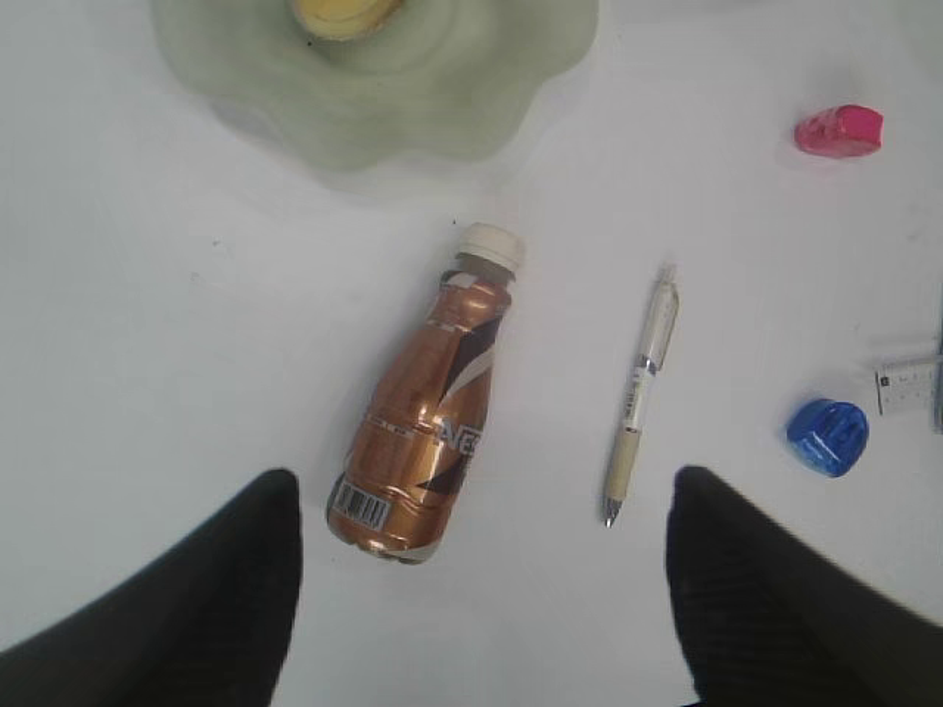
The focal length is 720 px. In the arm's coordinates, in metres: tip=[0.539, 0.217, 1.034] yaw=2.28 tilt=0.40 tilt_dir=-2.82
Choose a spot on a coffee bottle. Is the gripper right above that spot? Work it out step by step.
Coffee bottle: at (425, 405)
Spot straight below the gripper: (404, 399)
Error right in the image ≈ 0.009 m
Error up in the image ≈ -0.002 m
Image right, in the arm's axes = (cos(yaw), sin(yaw)) = (cos(2.28), sin(2.28)) = (-0.651, 0.759)
Image up, in the arm's axes = (-sin(yaw), cos(yaw)) = (-0.759, -0.651)
Move = error right · image right + error up · image up = 0.009 · (-0.651, 0.759) + (-0.002) · (-0.759, -0.651) = (-0.004, 0.008) m
New position = tip + move = (0.539, 0.217) + (-0.004, 0.008) = (0.535, 0.225) m
Length of the move = √((-0.004)² + 0.008²) = 0.009 m
Lined up (within 0.02 m)? 0.009 < 0.02, so yes
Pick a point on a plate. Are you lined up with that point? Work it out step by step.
Plate: at (442, 103)
Spot straight below the gripper: (404, 399)
Error right in the image ≈ 0.022 m
Error up in the image ≈ 0.152 m
Image right, in the arm's axes = (cos(yaw), sin(yaw)) = (cos(2.28), sin(2.28)) = (-0.651, 0.759)
Image up, in the arm's axes = (-sin(yaw), cos(yaw)) = (-0.759, -0.651)
Move = error right · image right + error up · image up = 0.022 · (-0.651, 0.759) + 0.152 · (-0.759, -0.651) = (-0.130, -0.082) m
New position = tip + move = (0.539, 0.217) + (-0.130, -0.082) = (0.409, 0.135) m
Length of the move = √((-0.130)² + (-0.082)²) = 0.154 m
Lined up (within 0.02 m)? 0.154 ≥ 0.02, so no
